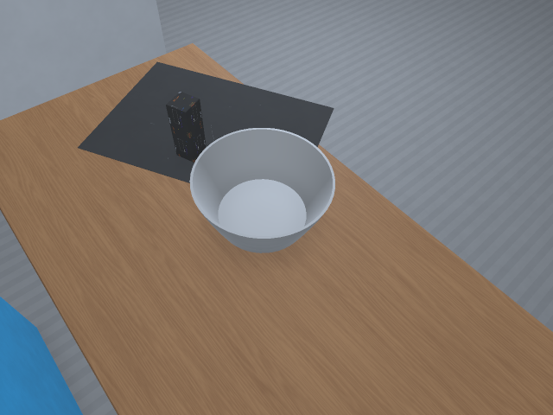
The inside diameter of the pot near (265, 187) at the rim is 22.4 cm.
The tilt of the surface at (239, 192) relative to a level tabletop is 0 deg.
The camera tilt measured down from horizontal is 53 deg.
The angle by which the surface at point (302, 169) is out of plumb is 20 deg.
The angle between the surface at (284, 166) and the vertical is 20 deg.
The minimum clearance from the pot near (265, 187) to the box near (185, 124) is 6.4 cm.
